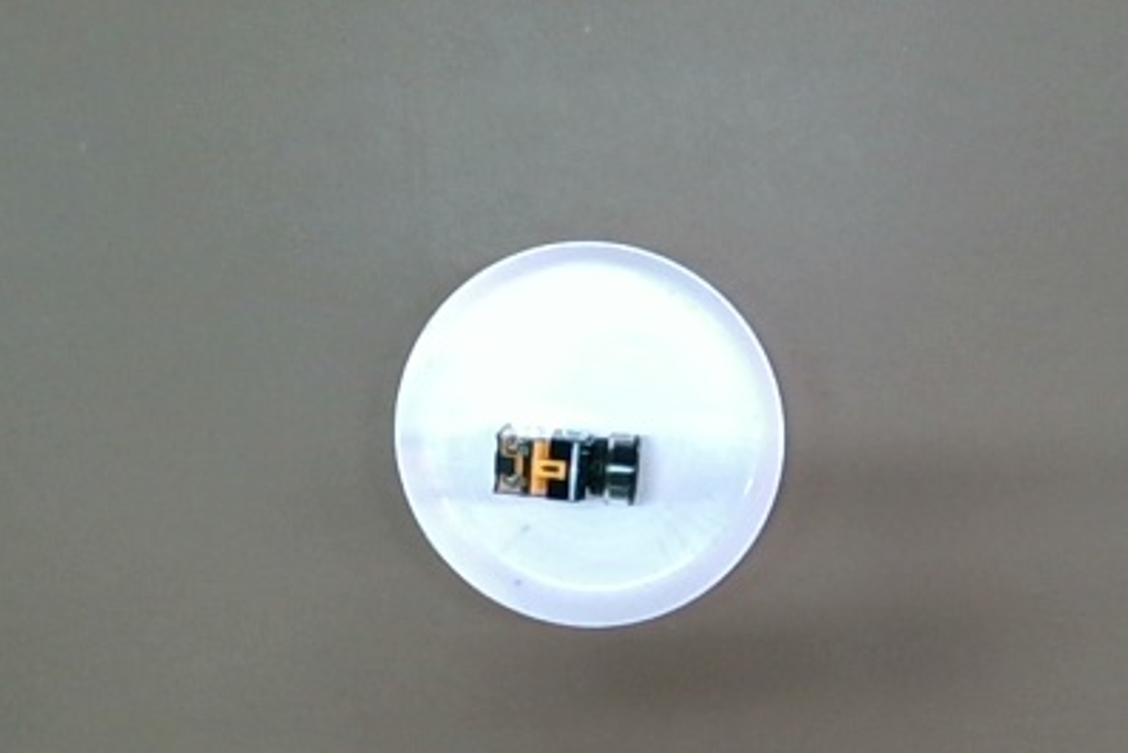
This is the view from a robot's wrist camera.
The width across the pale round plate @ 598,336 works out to 0.185 meters.
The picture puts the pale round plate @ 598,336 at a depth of 0.532 meters.
